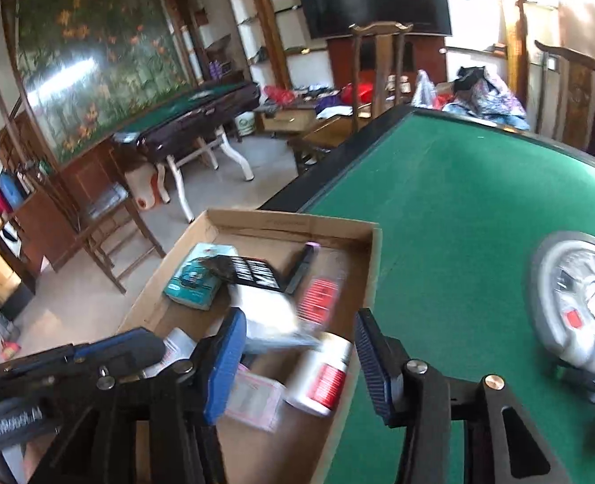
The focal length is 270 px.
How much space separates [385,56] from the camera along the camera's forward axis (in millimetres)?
827

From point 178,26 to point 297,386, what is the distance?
3.49 metres

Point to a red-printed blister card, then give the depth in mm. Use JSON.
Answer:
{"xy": [318, 297], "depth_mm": 233}

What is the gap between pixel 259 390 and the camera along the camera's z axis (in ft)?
0.52

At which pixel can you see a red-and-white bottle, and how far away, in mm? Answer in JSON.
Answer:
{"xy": [325, 375], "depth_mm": 167}

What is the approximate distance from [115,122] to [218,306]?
2843mm

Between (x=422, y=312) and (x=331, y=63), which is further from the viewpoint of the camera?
(x=331, y=63)

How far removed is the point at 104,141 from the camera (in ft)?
6.68

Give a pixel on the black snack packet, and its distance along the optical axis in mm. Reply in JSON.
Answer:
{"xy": [254, 273], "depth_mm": 225}

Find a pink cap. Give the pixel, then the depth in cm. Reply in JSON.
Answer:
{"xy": [313, 244], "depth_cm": 28.1}

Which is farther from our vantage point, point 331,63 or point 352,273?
point 331,63

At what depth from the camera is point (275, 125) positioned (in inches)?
99.29

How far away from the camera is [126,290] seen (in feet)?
4.76

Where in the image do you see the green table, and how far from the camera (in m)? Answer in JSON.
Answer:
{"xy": [457, 207], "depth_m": 0.305}

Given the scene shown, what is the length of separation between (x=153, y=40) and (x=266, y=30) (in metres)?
1.24

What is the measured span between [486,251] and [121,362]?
1.076 ft

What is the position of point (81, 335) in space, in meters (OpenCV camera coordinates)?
(-1.354, 0.580, 1.249)

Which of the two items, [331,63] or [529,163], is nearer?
[529,163]

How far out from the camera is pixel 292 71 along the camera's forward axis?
2.45 meters

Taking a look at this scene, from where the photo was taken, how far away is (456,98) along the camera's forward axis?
145.6 cm

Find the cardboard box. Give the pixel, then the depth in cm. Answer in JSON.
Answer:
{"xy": [364, 230], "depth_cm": 26.0}

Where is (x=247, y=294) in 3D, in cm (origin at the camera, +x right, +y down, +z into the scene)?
(-3.7, 3.9, 19.9)

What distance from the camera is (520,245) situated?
0.24 metres
